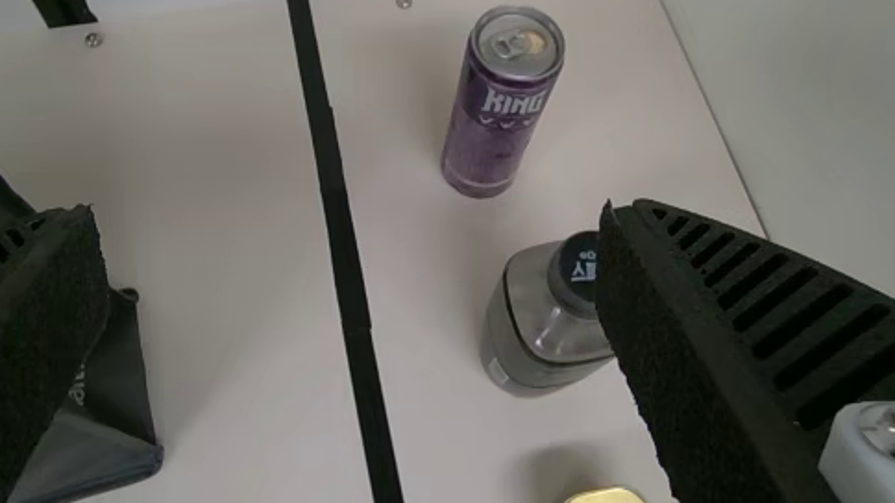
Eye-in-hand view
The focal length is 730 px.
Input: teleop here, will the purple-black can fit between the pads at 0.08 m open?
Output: Yes
